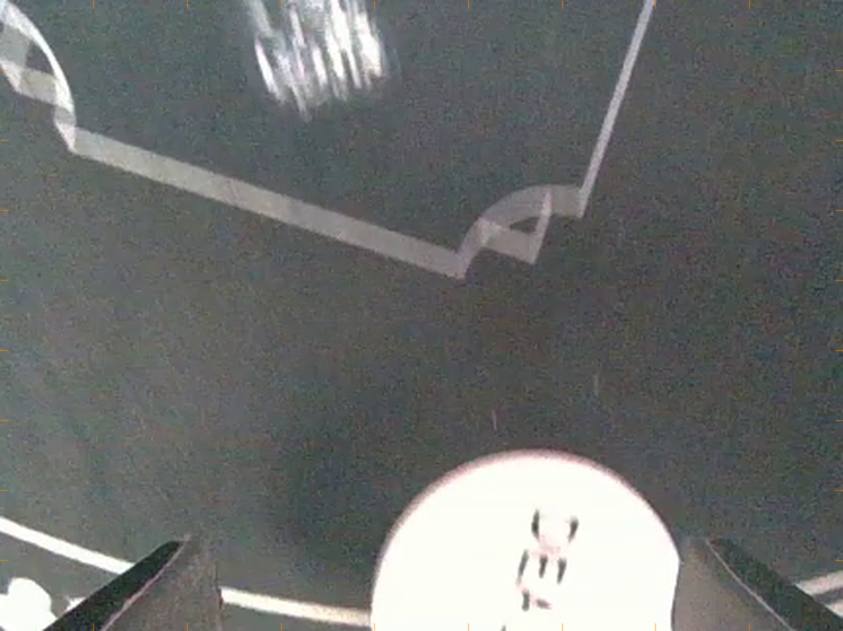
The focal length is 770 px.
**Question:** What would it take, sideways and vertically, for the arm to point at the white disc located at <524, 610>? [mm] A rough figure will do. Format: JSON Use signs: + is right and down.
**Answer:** {"right_mm": 11, "down_mm": 17}

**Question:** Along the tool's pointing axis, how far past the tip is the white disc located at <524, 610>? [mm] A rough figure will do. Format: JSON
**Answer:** {"answer_mm": 11}

